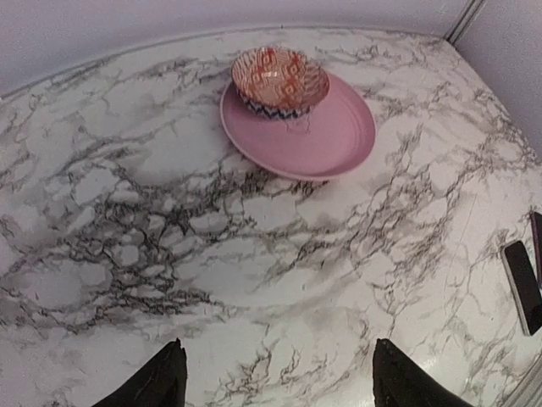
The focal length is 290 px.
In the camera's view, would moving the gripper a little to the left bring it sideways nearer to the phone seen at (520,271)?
No.
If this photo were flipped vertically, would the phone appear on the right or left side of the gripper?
Right.
